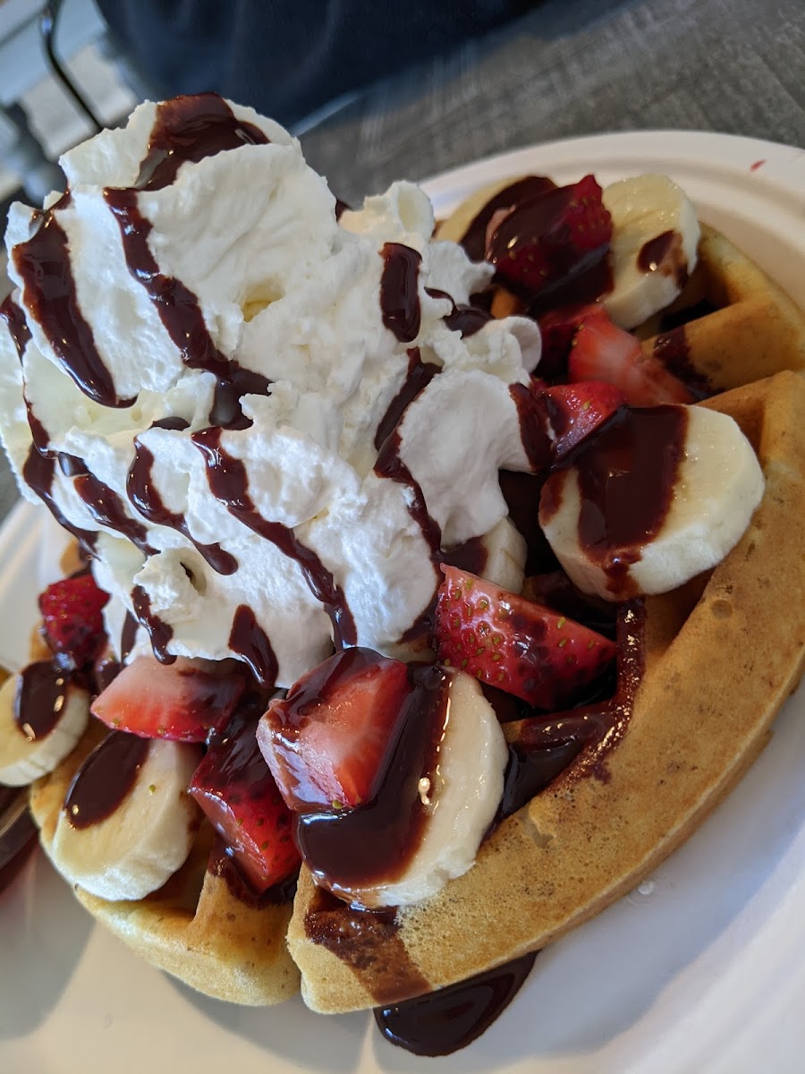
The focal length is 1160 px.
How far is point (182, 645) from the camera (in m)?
0.187
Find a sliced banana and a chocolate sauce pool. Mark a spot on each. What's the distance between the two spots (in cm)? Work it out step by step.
Sliced banana: at (453, 800), depth ~ 15.7 cm
Chocolate sauce pool: at (454, 1010), depth ~ 17.3 cm
Difference in the image plane ~ 3.5 cm
Depth difference = 17.3 - 15.7 = 1.6 cm
Straight-line distance = sqrt(difference in the image plane**2 + depth difference**2) = sqrt(3.5**2 + 1.6**2) = 3.8 cm
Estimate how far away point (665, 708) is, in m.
0.158
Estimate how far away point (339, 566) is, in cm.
17.4
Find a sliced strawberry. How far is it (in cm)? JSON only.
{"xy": [246, 805], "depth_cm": 17.9}
